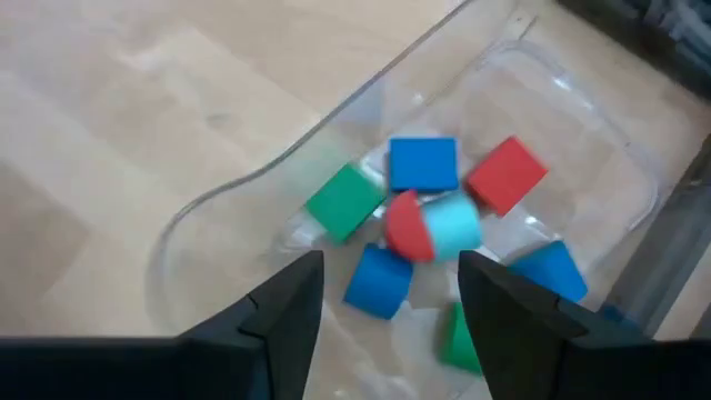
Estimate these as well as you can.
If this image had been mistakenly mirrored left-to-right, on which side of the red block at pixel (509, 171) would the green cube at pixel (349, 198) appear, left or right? Right
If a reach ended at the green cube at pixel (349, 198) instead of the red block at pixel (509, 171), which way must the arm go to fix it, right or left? Right
